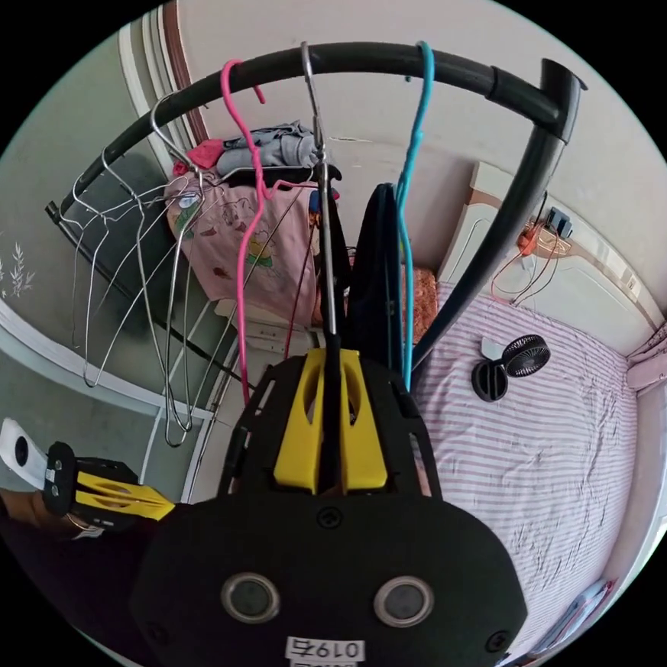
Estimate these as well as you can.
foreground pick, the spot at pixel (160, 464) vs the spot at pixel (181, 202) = The spot at pixel (181, 202)
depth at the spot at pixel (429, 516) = 0.040 metres
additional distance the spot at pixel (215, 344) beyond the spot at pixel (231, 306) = 0.312 metres
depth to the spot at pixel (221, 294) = 1.162 metres
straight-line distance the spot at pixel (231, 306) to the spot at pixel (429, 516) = 1.359 metres
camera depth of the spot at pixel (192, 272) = 1.083 metres
